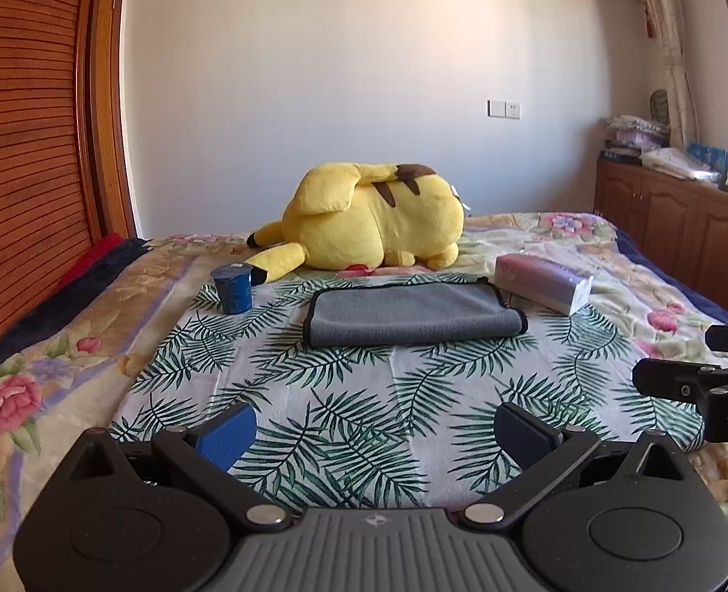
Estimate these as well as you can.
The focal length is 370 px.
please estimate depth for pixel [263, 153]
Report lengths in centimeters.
Roughly 160.1 centimeters
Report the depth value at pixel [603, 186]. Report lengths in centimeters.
Roughly 159.8 centimeters
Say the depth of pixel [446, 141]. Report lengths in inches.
Roughly 63.2 inches
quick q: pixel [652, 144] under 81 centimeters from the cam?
No
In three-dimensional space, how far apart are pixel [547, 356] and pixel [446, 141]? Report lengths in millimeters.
Roughly 1445 millimeters
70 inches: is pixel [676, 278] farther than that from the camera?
No
